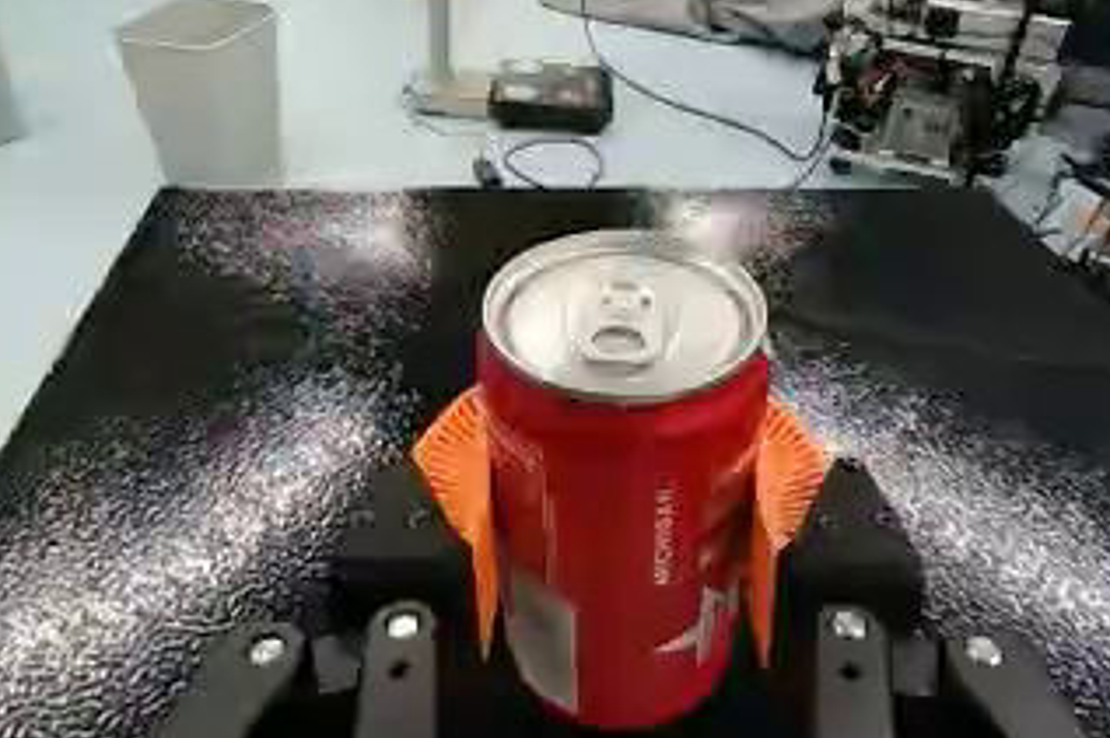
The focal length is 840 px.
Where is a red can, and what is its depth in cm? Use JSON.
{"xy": [632, 543], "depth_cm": 17.0}
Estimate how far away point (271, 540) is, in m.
0.263
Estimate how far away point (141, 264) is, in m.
0.377
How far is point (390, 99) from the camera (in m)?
2.494
